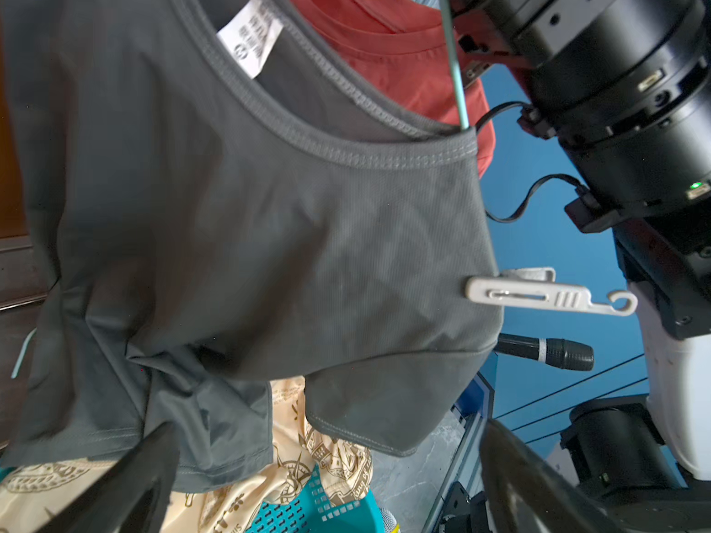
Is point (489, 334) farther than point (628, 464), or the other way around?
point (628, 464)

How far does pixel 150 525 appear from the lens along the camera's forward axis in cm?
7.7

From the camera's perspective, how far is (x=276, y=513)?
0.424 m

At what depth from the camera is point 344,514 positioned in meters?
0.427

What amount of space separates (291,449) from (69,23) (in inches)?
18.62

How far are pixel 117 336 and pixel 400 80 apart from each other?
0.365 meters

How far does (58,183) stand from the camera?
241mm

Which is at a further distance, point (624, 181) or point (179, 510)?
point (179, 510)

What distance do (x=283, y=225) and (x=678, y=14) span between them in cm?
18.5

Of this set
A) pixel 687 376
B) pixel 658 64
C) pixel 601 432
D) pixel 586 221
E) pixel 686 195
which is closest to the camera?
pixel 658 64

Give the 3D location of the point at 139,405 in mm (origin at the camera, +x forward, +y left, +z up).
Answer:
(300, 223, -134)

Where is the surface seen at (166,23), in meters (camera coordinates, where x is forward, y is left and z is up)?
(0.150, 0.098, 0.118)

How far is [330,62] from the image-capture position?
0.151 metres

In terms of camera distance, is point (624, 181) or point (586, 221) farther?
point (586, 221)

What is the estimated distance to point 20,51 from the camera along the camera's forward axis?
174mm

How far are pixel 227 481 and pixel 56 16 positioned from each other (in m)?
0.405

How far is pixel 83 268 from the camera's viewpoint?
275 millimetres

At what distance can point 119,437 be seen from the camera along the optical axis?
0.916 feet

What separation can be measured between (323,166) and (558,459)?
1.347ft

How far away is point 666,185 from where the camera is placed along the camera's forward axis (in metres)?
0.150

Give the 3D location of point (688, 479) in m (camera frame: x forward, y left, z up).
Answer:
(0.280, -0.275, -0.166)

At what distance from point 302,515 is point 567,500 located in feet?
1.614

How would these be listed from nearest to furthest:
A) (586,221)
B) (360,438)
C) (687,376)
(586,221) < (687,376) < (360,438)
